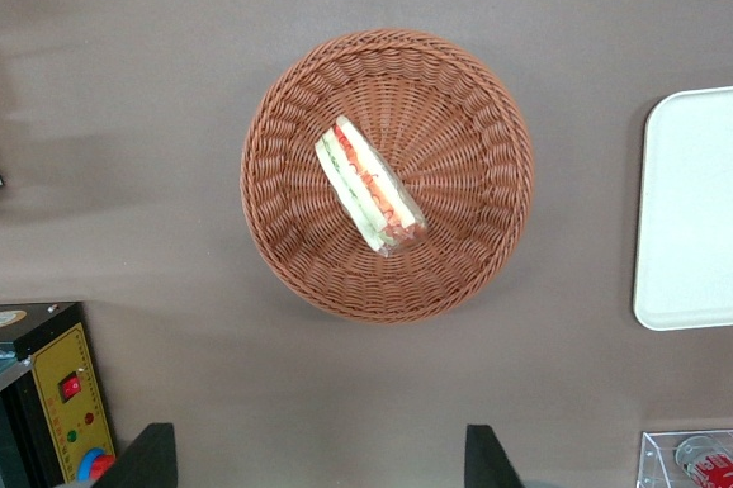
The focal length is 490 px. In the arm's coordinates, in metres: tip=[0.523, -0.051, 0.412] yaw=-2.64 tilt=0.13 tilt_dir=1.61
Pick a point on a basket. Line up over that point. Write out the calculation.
Basket: pixel (472, 104)
Going straight down, the gripper lands at: (368, 220)
Gap right in the picture ≈ 0.106 m
Gap up in the picture ≈ 0.123 m
Picture right, in the arm's axes = (cos(yaw), sin(yaw)) = (cos(-2.64), sin(-2.64)) = (-0.877, -0.481)
Picture up, in the arm's axes = (-sin(yaw), cos(yaw)) = (0.481, -0.877)
Move = gap right * picture right + gap up * picture up = 0.106 * (-0.877, -0.481) + 0.123 * (0.481, -0.877) = (-0.034, -0.159) m
New position = tip + move = (0.523, -0.051) + (-0.034, -0.159) = (0.489, -0.210) m
Length of the move = sqrt((-0.034)^2 + (-0.159)^2) = 0.163 m
Already lined up (within 0.02 m)? 0.163 >= 0.02, so no
